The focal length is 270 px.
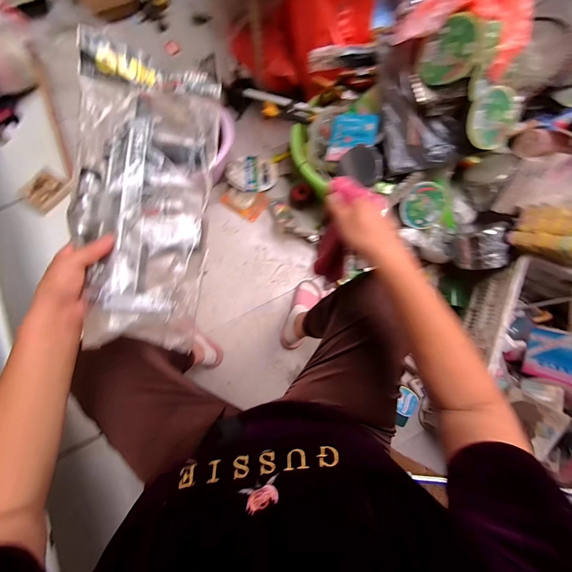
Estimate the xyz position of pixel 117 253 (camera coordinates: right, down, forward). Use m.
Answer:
(-0.218, -0.042, 0.351)

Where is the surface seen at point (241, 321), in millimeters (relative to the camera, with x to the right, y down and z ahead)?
(-157, 124, 957)

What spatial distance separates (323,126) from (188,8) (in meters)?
1.185

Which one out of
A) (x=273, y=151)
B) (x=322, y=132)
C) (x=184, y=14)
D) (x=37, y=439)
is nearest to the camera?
(x=37, y=439)

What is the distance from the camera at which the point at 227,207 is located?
1092 mm

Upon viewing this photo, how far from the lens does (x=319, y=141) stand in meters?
0.935

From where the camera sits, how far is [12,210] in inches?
37.36

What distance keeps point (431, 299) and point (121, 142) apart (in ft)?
1.571

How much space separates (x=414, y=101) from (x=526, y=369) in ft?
2.604

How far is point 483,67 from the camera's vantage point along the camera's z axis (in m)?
0.669

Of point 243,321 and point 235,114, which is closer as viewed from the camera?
point 243,321

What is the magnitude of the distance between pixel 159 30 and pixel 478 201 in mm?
1792

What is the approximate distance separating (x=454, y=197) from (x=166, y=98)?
847mm

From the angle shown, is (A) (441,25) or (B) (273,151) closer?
(A) (441,25)

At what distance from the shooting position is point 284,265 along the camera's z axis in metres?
1.031

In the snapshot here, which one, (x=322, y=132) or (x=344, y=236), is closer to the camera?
(x=344, y=236)

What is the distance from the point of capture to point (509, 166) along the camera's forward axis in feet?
2.483

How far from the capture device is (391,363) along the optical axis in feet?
1.625

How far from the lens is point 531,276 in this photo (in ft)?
2.859

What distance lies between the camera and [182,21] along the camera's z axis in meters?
1.432

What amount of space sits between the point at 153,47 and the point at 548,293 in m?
2.125

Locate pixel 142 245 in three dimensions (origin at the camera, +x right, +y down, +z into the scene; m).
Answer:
(-0.191, -0.054, 0.360)

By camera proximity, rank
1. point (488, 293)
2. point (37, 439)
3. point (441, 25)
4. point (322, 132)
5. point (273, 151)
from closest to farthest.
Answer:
point (37, 439), point (441, 25), point (488, 293), point (322, 132), point (273, 151)
